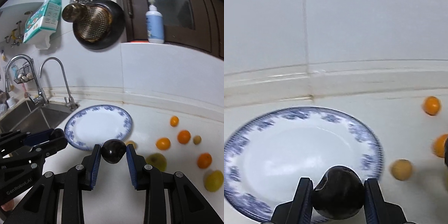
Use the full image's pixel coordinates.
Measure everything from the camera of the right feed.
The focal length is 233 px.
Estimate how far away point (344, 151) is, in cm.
31.5
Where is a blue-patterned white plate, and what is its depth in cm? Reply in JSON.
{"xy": [272, 156], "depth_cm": 30.9}
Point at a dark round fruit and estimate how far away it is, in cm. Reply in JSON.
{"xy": [338, 197], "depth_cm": 10.9}
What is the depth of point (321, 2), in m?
0.355
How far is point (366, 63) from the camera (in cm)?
43.8
